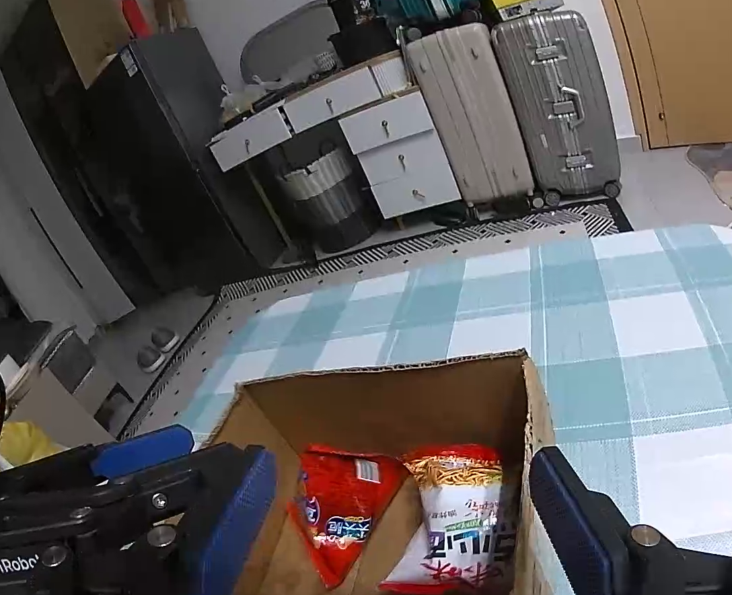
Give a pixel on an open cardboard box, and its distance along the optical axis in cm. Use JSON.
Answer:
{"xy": [532, 422], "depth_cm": 15.8}

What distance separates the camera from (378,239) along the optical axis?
1.865 meters

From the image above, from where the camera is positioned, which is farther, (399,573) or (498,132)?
(498,132)

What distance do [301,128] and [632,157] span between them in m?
1.521

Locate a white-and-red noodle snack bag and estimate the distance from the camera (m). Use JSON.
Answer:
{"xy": [458, 523], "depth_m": 0.179}

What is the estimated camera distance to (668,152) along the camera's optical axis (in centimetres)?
151.8

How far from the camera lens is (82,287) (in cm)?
277.2

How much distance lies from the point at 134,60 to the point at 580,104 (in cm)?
190.9

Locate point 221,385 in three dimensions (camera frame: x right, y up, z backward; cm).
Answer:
(-18.5, -10.7, -49.6)

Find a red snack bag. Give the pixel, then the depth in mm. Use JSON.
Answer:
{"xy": [344, 509], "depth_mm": 229}

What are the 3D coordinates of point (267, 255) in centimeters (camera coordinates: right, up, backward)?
(-51.8, 22.7, -213.0)

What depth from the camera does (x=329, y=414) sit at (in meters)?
0.259

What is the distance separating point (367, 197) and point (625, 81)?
1372mm

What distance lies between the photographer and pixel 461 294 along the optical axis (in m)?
0.429

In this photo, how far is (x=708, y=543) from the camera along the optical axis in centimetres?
13.5

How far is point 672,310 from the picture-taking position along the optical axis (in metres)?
0.280

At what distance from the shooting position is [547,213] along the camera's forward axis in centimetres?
144.0

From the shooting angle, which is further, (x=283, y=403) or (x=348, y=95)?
(x=348, y=95)

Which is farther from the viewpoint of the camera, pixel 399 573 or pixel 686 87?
pixel 686 87

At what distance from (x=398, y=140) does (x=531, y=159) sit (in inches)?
20.32
